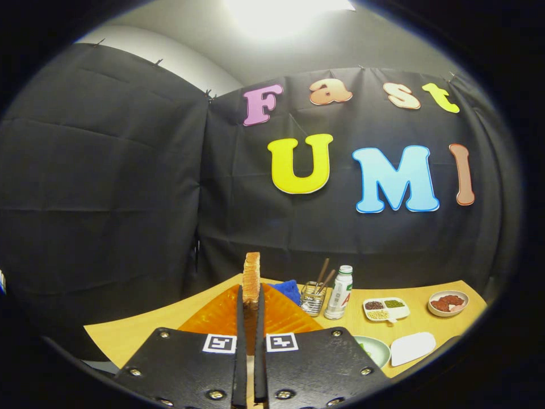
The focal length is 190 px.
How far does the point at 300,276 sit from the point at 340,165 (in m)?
0.58

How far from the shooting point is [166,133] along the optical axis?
810 mm

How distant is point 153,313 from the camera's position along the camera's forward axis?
1.251 feet

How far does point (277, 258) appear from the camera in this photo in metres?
0.82

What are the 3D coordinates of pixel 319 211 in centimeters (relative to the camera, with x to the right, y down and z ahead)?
(19.9, 3.3, 76.0)

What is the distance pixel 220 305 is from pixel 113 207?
0.80m

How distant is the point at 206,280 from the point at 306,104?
1288mm

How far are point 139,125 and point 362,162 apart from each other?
1035mm

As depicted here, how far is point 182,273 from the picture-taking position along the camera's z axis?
0.92 meters

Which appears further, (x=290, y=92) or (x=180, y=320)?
(x=290, y=92)

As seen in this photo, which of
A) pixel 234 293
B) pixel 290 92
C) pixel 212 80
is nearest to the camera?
pixel 234 293

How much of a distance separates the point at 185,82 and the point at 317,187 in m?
1.11

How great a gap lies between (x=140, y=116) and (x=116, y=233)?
65.8cm

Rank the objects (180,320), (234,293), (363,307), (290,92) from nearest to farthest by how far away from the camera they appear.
1. (234,293)
2. (180,320)
3. (363,307)
4. (290,92)

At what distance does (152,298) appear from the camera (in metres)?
0.70

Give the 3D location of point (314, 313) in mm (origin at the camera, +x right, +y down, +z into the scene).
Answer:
(136, 371, 460)

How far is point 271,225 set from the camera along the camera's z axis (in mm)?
848

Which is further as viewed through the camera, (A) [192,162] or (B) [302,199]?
(A) [192,162]

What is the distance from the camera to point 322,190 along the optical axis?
0.77 meters

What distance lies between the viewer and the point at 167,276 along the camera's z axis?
819 millimetres

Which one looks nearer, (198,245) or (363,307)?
(363,307)

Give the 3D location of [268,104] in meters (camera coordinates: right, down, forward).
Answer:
(-0.008, -0.662, 0.933)

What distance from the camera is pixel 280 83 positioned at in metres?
0.91
